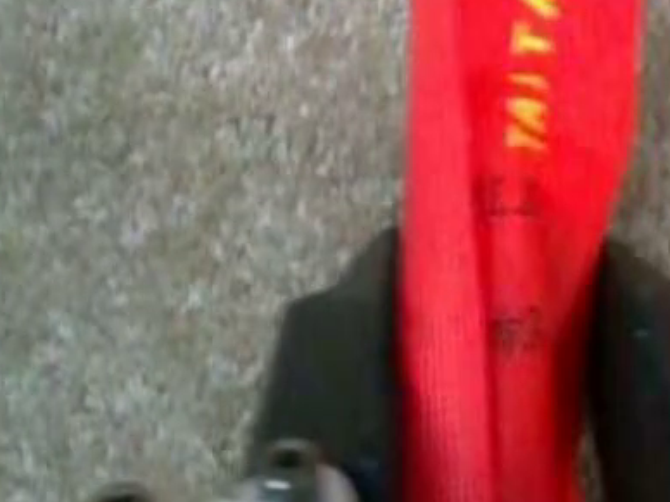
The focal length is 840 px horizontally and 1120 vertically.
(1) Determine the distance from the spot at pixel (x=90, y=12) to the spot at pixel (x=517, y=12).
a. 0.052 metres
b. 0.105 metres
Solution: b
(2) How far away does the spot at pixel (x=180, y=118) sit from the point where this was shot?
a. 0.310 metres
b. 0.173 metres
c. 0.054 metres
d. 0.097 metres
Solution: b
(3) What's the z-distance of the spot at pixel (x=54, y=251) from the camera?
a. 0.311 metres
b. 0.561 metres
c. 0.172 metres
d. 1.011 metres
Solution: c
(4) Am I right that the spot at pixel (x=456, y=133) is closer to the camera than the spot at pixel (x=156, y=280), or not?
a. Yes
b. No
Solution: a
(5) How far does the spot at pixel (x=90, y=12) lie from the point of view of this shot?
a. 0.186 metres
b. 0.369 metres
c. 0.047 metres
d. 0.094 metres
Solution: a
